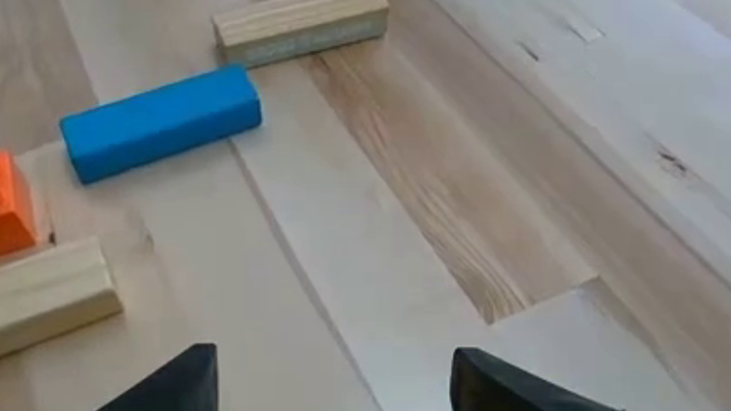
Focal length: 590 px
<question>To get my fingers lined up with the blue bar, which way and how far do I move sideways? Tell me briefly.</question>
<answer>Best guess: 4.5 centimetres left.</answer>
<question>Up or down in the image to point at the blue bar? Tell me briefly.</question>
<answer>It has to go up to point at the blue bar.</answer>
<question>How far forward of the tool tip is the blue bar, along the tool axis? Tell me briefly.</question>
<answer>I'd say 14.0 centimetres.</answer>
